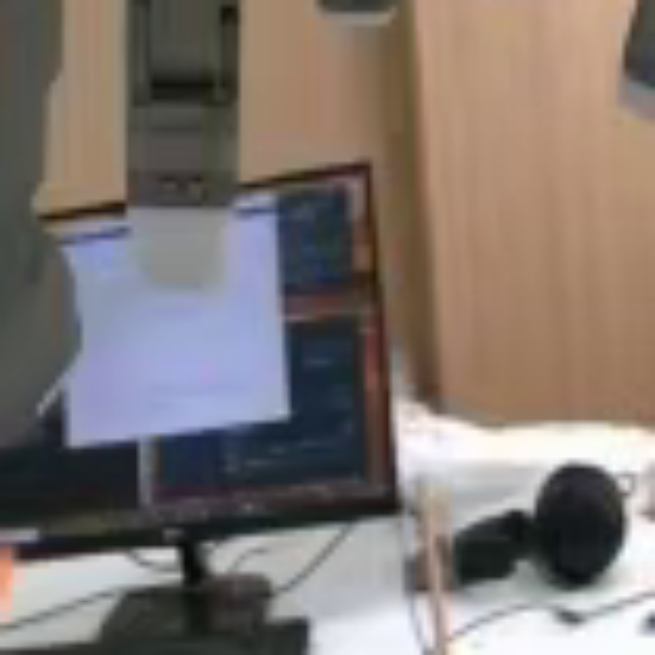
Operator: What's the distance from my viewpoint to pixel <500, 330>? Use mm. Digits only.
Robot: 2520
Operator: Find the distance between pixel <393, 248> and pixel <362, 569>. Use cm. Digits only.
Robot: 157.1
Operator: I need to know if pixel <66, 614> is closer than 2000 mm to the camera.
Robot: yes
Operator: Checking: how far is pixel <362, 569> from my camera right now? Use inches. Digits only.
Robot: 44.4
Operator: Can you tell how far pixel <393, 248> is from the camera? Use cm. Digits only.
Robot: 263.5
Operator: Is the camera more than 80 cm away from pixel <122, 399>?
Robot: yes
